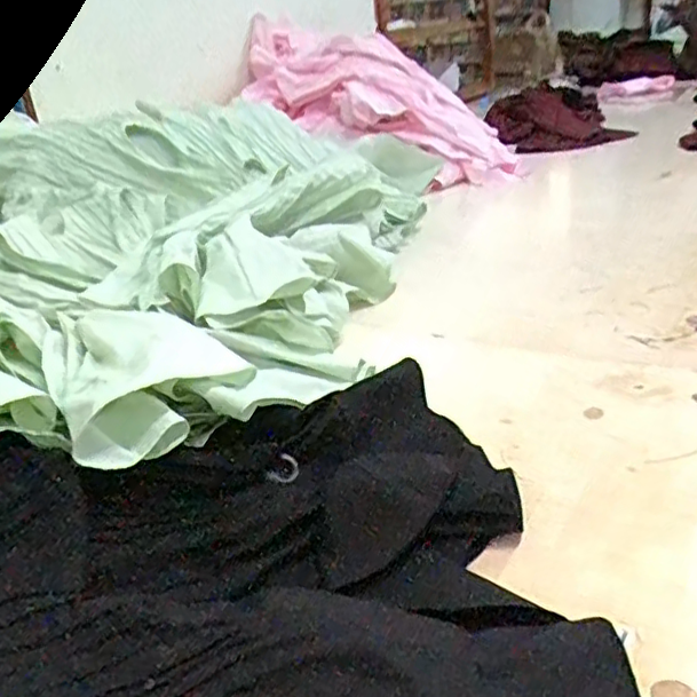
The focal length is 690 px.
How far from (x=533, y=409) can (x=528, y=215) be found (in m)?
0.888

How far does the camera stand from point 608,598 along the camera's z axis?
442mm

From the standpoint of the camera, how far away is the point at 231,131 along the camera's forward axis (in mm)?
1171

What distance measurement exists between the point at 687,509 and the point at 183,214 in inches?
30.96

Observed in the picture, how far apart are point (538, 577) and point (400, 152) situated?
1057mm

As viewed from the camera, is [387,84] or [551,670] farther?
[387,84]

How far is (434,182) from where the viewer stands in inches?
56.94

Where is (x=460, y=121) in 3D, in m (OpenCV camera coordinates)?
(0.241, -0.487, 1.488)

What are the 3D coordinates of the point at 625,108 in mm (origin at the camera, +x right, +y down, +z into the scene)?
(797, -691, 1984)

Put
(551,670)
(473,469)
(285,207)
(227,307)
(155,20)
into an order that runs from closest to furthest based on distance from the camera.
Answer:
(551,670), (473,469), (227,307), (285,207), (155,20)

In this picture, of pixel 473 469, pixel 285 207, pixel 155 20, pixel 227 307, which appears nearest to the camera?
pixel 473 469

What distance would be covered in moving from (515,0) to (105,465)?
8.632 feet

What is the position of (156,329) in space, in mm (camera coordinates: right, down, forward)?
(-171, -17, 618)

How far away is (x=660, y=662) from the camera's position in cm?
39.5

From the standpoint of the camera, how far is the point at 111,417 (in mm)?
574

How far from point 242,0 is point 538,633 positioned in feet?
5.119

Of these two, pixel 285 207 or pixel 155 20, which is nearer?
pixel 285 207

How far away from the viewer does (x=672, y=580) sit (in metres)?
0.460

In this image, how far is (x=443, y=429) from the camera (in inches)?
23.85

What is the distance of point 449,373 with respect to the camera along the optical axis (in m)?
0.707

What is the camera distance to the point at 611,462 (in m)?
0.568

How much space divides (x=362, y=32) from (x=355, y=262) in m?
0.784
